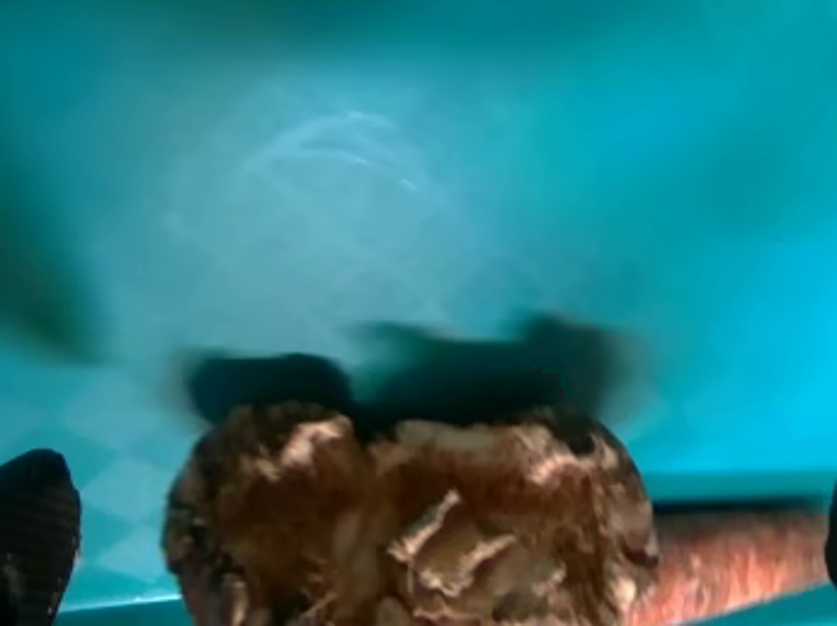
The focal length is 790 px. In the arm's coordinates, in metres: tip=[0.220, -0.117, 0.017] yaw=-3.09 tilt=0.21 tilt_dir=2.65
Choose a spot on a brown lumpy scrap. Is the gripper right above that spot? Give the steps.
Brown lumpy scrap: at (440, 537)
Going straight down, the gripper lands at: (420, 354)
Error right in the image ≈ -0.001 m
Error up in the image ≈ -0.014 m
Image right, in the arm's axes = (cos(yaw), sin(yaw)) = (cos(-3.09), sin(-3.09)) = (-0.999, -0.052)
Image up, in the arm's axes = (-sin(yaw), cos(yaw)) = (0.052, -0.999)
Move = error right × image right + error up × image up = -0.001 × (-0.999, -0.052) + (-0.014) × (0.052, -0.999) = (0.000, 0.014) m
New position = tip + move = (0.220, -0.117) + (0.000, 0.014) = (0.220, -0.103) m
Length of the move = √(0.000² + 0.014²) = 0.014 m
Lined up (within 0.02 m)? 0.014 < 0.02, so yes
